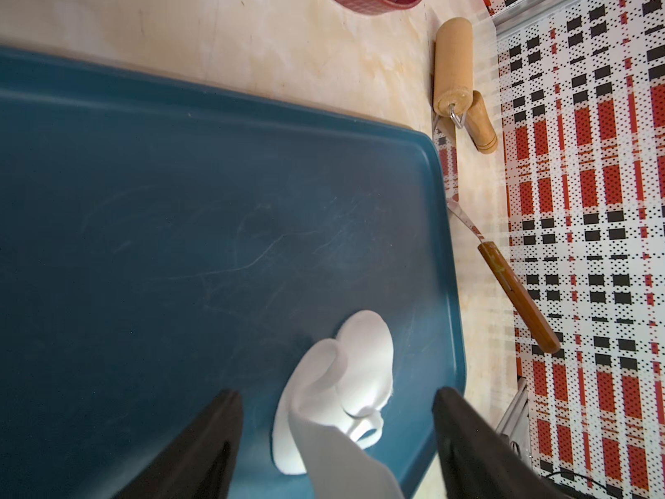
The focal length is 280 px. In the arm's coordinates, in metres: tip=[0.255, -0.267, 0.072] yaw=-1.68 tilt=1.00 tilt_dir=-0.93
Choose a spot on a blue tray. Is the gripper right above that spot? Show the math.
Blue tray: at (171, 227)
Where the gripper would land: (250, 374)
Error right in the picture ~ -0.039 m
Error up in the picture ~ 0.059 m
Picture right, in the arm's axes = (cos(yaw), sin(yaw)) = (cos(-1.68), sin(-1.68)) = (-0.109, -0.994)
Picture up, in the arm's axes = (-sin(yaw), cos(yaw)) = (0.994, -0.109)
Move = error right * picture right + error up * picture up = -0.039 * (-0.109, -0.994) + 0.059 * (0.994, -0.109) = (0.063, 0.032) m
New position = tip + move = (0.255, -0.267) + (0.063, 0.032) = (0.318, -0.235) m
Distance to move = sqrt(0.063**2 + 0.032**2) = 0.071 m
Lined up (within 0.02 m)? 0.071 >= 0.02, so no
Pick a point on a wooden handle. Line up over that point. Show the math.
Wooden handle: at (543, 333)
Where the gripper would land: (250, 374)
Error right in the picture ~ 0.253 m
Error up in the picture ~ -0.002 m
Picture right, in the arm's axes = (cos(yaw), sin(yaw)) = (cos(-1.68), sin(-1.68)) = (-0.109, -0.994)
Picture up, in the arm's axes = (-sin(yaw), cos(yaw)) = (0.994, -0.109)
Move = error right * picture right + error up * picture up = 0.253 * (-0.109, -0.994) + (-0.002) * (0.994, -0.109) = (-0.030, -0.251) m
New position = tip + move = (0.255, -0.267) + (-0.030, -0.251) = (0.225, -0.518) m
Distance to move = sqrt((-0.030)**2 + (-0.251)**2) = 0.253 m
Lined up before the move (within 0.02 m)? 0.253 >= 0.02, so no
